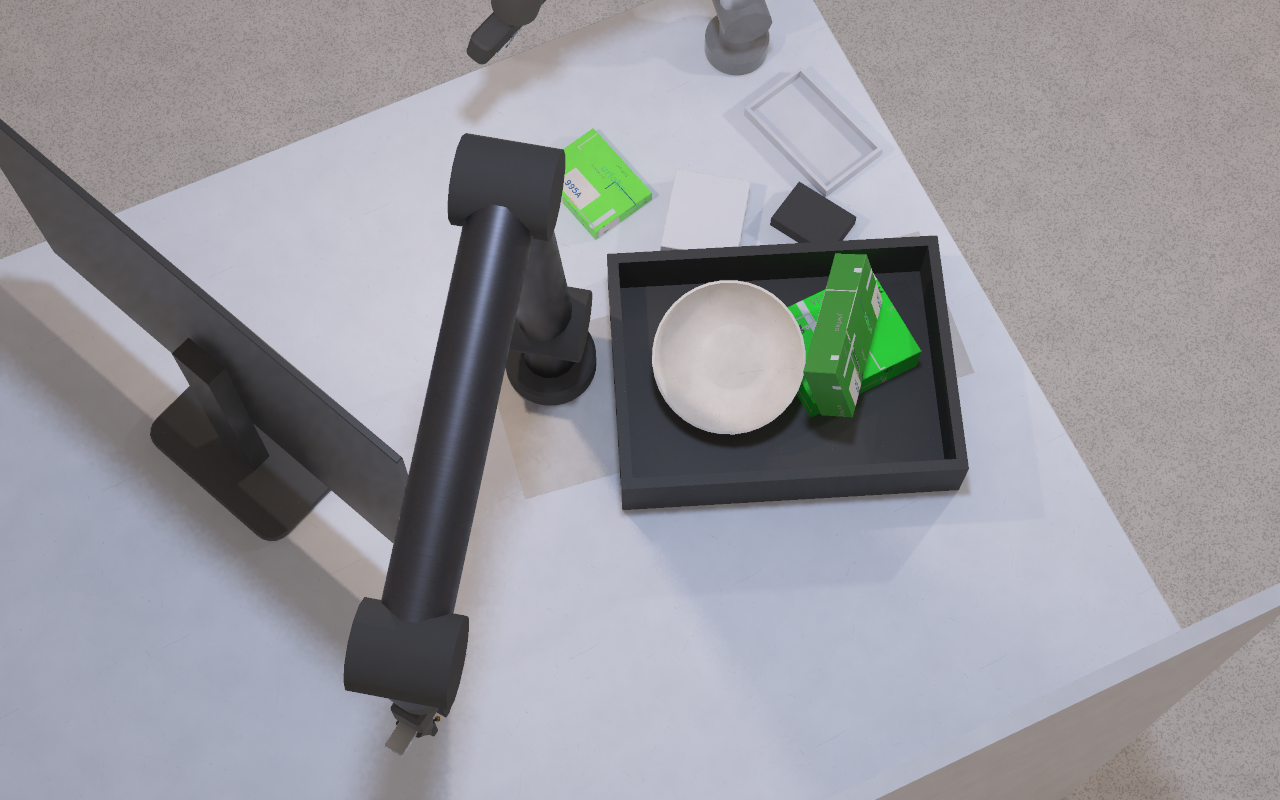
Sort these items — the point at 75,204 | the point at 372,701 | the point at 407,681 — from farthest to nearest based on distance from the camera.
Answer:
the point at 372,701 > the point at 75,204 > the point at 407,681

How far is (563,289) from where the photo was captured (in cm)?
205.2

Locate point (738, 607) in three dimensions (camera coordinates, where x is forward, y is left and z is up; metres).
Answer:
(2.230, -0.114, -0.240)

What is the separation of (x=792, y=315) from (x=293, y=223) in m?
0.65

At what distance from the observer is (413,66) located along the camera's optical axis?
3.44m

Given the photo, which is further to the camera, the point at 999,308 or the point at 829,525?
the point at 999,308

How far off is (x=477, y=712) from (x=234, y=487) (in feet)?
1.30

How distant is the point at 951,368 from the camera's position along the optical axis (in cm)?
226.0

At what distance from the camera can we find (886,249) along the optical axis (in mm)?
2323

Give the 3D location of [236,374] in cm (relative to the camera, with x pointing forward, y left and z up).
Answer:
(202.3, 42.4, 2.7)

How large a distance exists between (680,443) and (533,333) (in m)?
0.25

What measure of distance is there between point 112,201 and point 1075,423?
1688mm

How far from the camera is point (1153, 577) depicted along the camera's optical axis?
309.4 cm

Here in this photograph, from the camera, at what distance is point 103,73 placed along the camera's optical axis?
343.3cm

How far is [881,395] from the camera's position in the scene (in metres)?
2.33

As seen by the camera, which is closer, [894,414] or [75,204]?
[75,204]

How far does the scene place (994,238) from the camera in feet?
10.88
